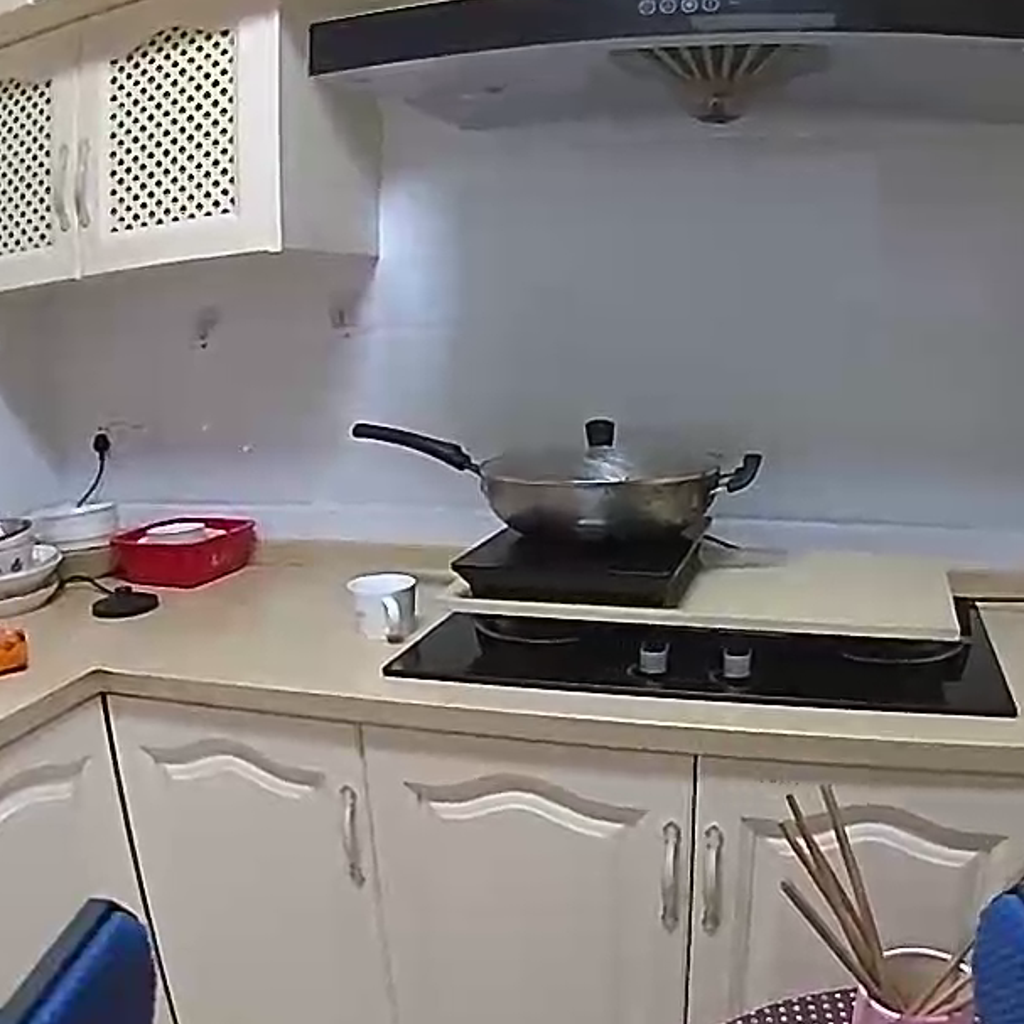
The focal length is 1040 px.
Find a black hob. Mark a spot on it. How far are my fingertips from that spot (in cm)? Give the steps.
Where the fingertips would meet: pixel (562, 882), depth ≈ 13.1 cm
Black hob: pixel (486, 653), depth ≈ 130.7 cm
Ahead = object depth - fingertip depth = 130.7 - 13.1 = 117.6 cm
Right of the fingertips ≈ -9.7 cm
Down from the fingertips ≈ 1.8 cm
Total distance = √(ahead² + right² + down²) = √(117.6² + (-9.7)² + 1.8²) = 118.0 cm
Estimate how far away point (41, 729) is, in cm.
118.5
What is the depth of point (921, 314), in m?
1.426
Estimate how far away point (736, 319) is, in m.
1.503
